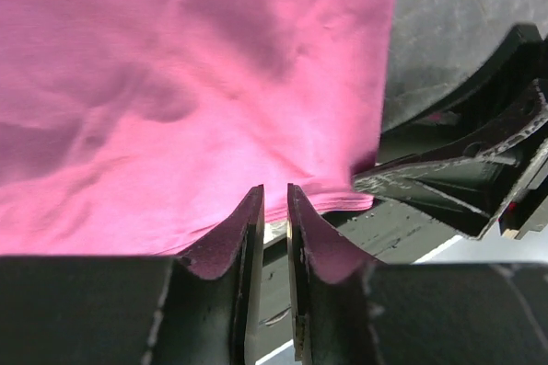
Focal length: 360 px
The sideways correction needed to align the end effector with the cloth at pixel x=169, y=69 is five centimetres to the left.
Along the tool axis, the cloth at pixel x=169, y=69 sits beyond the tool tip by five centimetres.
